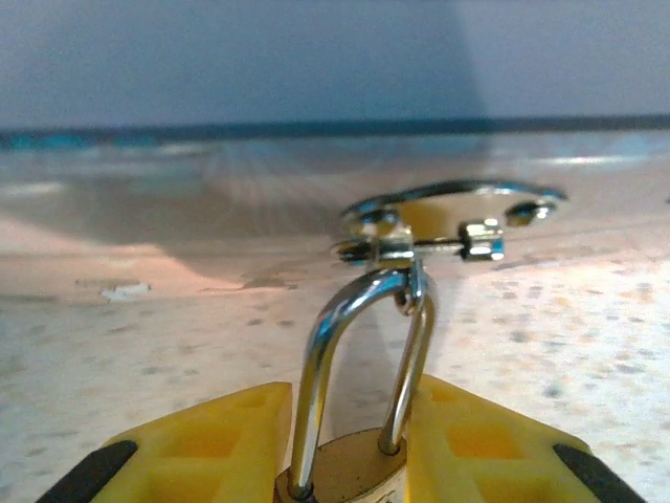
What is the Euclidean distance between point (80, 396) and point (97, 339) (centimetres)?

1.5 cm

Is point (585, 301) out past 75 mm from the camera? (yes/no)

yes

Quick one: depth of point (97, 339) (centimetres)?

10.6 cm

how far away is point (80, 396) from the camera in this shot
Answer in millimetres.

102 mm

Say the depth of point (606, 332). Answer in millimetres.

118 mm

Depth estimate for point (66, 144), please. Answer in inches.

1.5 in

